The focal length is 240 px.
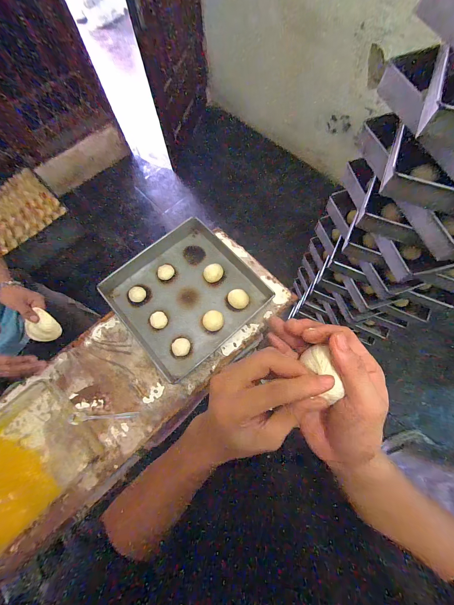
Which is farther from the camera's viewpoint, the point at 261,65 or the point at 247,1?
the point at 261,65

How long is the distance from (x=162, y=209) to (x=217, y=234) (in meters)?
1.333

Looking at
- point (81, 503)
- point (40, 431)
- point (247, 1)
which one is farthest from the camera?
point (247, 1)

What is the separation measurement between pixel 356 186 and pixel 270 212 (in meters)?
1.308

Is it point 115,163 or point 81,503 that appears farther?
point 115,163

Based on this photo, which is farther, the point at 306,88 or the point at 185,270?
the point at 306,88

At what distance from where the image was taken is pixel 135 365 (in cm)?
75.3

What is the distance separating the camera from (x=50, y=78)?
1527mm

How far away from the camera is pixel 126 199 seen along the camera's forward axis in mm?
2016

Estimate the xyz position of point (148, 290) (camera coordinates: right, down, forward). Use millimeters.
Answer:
(-267, -37, 829)

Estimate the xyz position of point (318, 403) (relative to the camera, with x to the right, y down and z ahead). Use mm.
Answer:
(79, 88, 203)

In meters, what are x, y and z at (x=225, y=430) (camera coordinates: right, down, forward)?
(-0.002, 0.113, 0.208)

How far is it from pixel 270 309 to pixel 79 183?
184.3 cm

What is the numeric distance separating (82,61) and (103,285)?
5.892 feet

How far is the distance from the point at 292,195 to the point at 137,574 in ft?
7.145

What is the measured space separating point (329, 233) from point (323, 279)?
0.185 metres

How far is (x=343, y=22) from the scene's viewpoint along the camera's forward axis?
140.2 centimetres

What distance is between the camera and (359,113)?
159.9 cm

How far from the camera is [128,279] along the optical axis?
2.740ft

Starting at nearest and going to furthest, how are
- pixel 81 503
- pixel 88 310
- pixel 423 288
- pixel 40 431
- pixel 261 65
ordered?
1. pixel 81 503
2. pixel 40 431
3. pixel 423 288
4. pixel 88 310
5. pixel 261 65

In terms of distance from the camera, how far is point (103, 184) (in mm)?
1953

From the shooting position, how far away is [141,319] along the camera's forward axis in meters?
0.797

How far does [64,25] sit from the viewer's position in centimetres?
148.8
